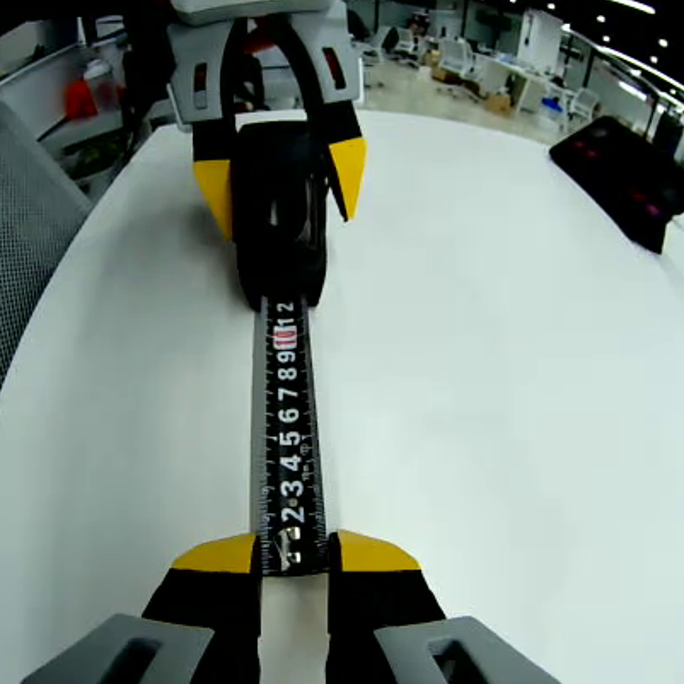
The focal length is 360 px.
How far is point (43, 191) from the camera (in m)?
0.25
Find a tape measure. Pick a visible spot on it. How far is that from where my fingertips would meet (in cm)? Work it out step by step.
Where the fingertips would meet: at (305, 519), depth ≈ 12.5 cm
Tape measure: at (289, 522), depth ≈ 11.7 cm
Forward = object depth − fingertip depth = 11.7 − 12.5 = -0.8 cm
Right of the fingertips ≈ -0.6 cm
Down from the fingertips ≈ -0.3 cm
Distance = √(forward² + right² + down²) = √((-0.8)² + (-0.6)² + (-0.3)²) = 1.0 cm
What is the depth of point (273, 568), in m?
0.11
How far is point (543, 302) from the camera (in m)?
0.19
